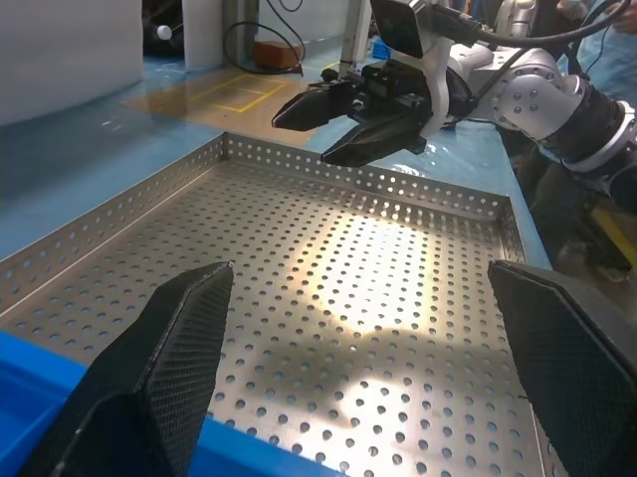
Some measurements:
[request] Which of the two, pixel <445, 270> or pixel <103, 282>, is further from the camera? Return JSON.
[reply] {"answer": "pixel <445, 270>"}
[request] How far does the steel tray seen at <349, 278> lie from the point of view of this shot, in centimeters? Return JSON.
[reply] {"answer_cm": 37}
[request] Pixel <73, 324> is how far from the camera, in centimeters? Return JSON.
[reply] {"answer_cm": 29}
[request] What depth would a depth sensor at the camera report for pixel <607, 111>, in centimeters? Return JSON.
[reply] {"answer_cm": 31}
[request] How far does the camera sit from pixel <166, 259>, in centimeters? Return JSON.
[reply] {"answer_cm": 36}
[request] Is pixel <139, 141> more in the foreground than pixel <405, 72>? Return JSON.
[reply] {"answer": false}
